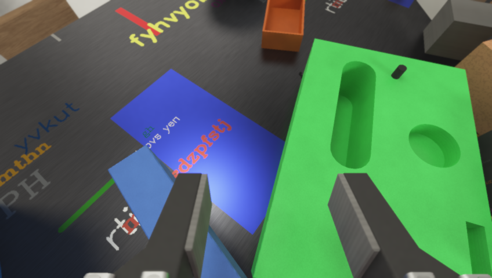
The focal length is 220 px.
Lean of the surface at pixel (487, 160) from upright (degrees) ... 0°
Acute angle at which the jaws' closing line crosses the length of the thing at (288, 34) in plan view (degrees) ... 82°
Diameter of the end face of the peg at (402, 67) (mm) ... 7 millimeters
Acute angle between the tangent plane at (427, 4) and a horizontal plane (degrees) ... 90°
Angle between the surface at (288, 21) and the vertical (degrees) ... 90°
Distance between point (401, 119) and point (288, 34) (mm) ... 149 millimeters
